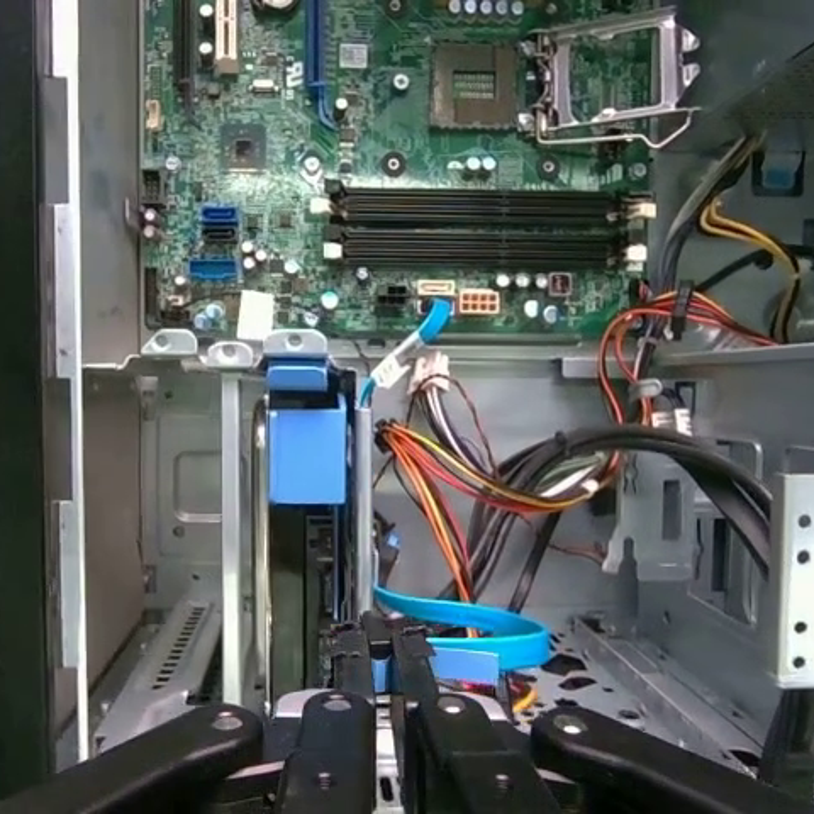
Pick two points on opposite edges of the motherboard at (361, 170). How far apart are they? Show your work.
Real size ≈ 24.2 cm
Opposite edges: (141, 170), (648, 170)
Size in pixels = 648 - 141 = 507 px
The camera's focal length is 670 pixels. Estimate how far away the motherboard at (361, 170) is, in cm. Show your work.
Distance from the camera = focal length × real size / size in pixels = 670 × 24.2 / 507 = 32.0 cm
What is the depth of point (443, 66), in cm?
31.8
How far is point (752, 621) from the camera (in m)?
0.247
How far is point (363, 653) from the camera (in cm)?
14.3
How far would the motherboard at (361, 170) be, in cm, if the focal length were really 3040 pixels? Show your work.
Distance from the camera = focal length × real size / size in pixels = 3040 × 24.2 / 507 = 145.1 cm
